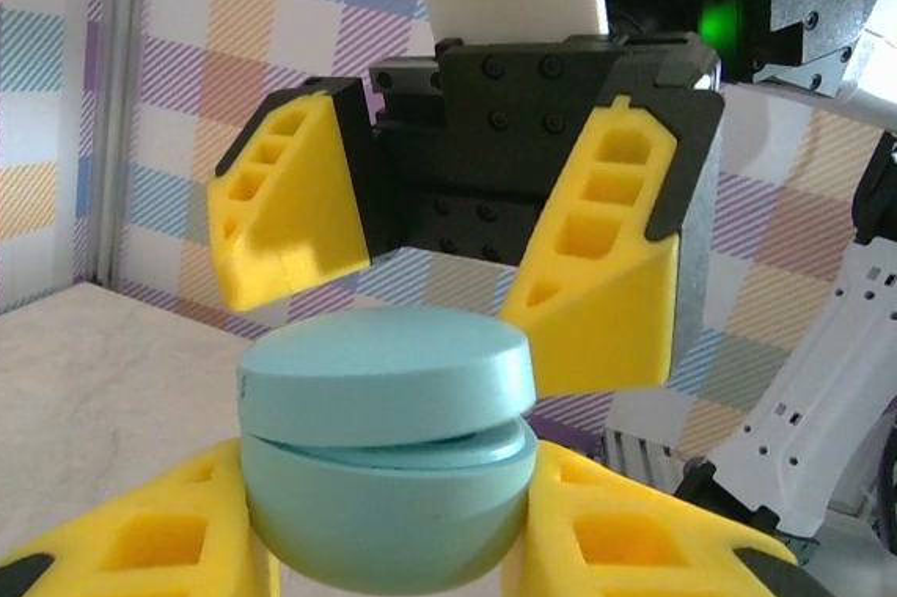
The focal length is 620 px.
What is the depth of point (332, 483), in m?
0.07
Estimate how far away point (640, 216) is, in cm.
11.1
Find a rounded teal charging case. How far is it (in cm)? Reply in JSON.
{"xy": [388, 446], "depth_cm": 6.7}
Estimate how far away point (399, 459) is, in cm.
6.6
